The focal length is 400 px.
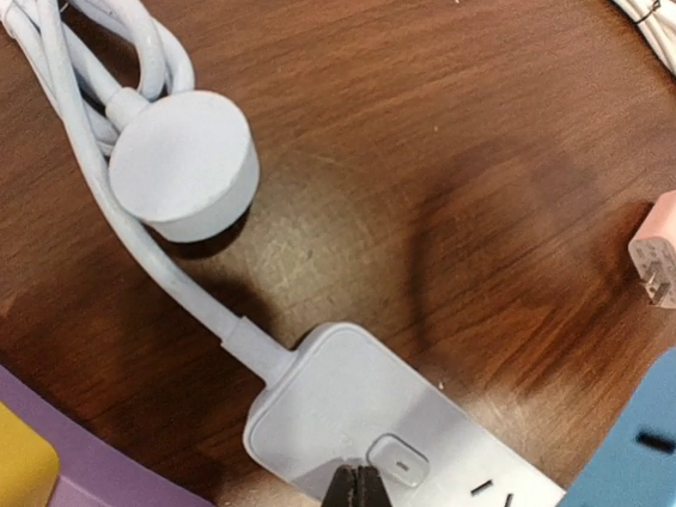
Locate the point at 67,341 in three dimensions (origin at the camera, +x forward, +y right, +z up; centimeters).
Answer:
(10.6, -8.6, -2.7)

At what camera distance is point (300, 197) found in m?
0.128

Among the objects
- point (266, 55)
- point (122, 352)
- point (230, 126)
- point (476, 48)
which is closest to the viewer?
point (230, 126)

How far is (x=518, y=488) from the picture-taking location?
4.02 inches

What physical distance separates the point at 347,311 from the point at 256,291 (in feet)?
0.096

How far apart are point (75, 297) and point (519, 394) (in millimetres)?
160

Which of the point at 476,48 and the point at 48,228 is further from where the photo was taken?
the point at 476,48

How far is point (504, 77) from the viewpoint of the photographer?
152 mm

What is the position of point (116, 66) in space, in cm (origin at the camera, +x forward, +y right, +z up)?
(11.9, -7.9, 6.7)

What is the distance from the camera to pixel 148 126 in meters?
0.089

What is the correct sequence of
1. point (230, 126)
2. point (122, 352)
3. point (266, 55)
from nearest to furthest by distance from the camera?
point (230, 126) < point (122, 352) < point (266, 55)

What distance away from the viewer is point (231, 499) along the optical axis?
11.1 cm

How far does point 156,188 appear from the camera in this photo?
0.085 m

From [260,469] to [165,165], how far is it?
0.094 metres

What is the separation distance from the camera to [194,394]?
0.371 feet

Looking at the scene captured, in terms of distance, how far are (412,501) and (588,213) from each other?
0.138 meters

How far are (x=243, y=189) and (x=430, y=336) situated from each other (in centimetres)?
7.8

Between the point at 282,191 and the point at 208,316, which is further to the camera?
the point at 282,191

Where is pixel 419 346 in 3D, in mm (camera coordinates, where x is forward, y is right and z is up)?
(130, 27, -31)

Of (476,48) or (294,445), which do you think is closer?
(294,445)

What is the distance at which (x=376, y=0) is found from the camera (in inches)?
5.67

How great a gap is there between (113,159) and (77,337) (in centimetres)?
6.0

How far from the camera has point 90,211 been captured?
0.370 ft
